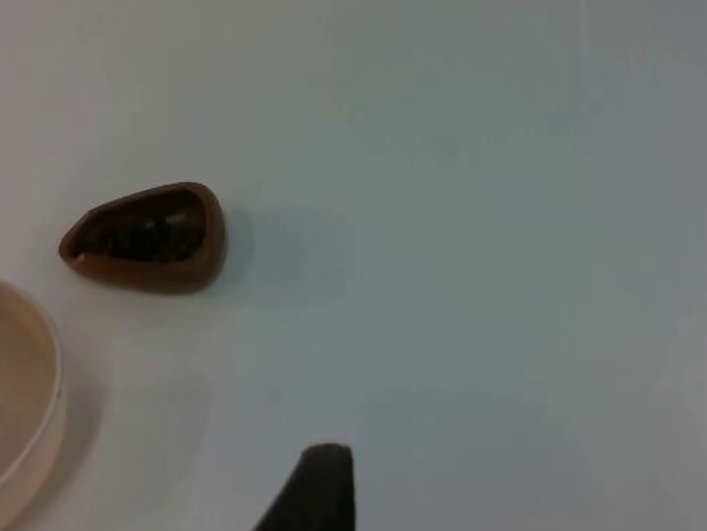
- Tell me if pixel x=332, y=170 is nearer to the camera than 20 cm. Write 1 for yes and 0 for no.
- 0
- Tell me if pixel x=702, y=171 is nearer to the camera than 20 cm. Write 1 for yes and 0 for no.
- 0
- Tell me if pixel x=613, y=20 is nearer to the camera than 100 cm. Write 1 for yes and 0 for no.
- 1
- Tell me if pixel x=567, y=159 is nearer to the camera than 120 cm. Write 1 for yes and 0 for no.
- 1
- Tell me if pixel x=77, y=292 is nearer to the camera than 30 cm. Write 1 for yes and 0 for no.
- 0
- Tell me if pixel x=678, y=418 is nearer to the camera than 100 cm. Write 1 for yes and 0 for no.
- 1
- How far does pixel x=332, y=170 sit from pixel x=613, y=20, in centimetres? Tell me briefly.
- 26.0 cm or so.
